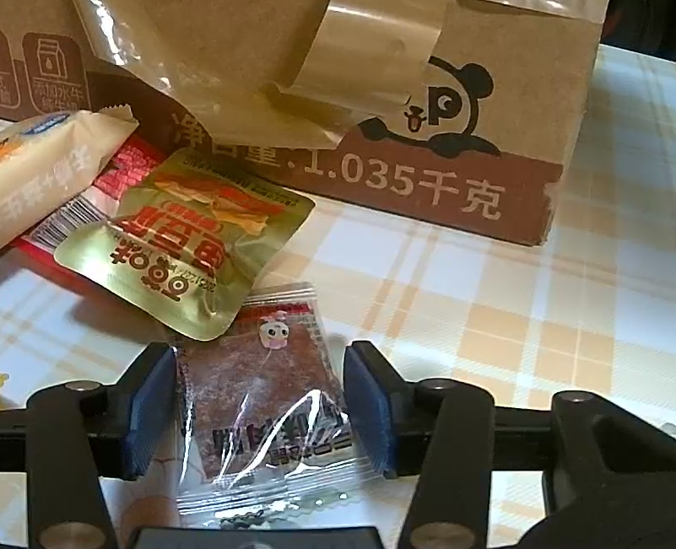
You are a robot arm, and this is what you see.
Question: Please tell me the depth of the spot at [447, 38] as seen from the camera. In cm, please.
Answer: 18.1 cm

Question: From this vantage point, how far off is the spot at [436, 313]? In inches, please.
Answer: 7.7 in

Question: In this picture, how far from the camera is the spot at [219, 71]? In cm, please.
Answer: 21.3 cm

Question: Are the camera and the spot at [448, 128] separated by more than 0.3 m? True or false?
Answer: false

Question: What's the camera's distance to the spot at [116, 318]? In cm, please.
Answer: 18.6 cm

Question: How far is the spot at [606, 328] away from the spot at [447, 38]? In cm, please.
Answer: 10.5 cm

